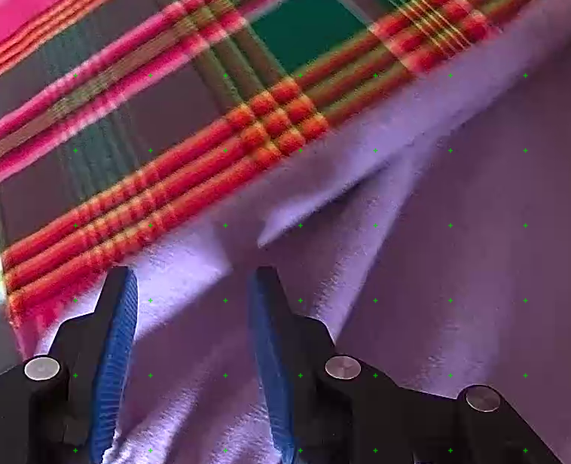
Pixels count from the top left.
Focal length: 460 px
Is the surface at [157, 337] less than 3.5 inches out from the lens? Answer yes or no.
no

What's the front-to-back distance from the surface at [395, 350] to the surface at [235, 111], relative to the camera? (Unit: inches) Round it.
2 inches

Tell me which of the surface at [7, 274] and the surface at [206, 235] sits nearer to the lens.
the surface at [206, 235]

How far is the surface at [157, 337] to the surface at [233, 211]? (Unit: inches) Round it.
2 inches

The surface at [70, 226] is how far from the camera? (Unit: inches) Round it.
8 inches

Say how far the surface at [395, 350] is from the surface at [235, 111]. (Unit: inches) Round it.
5 inches

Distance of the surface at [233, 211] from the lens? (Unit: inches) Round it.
6 inches

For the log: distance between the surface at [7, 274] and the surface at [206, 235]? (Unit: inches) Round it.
5 inches

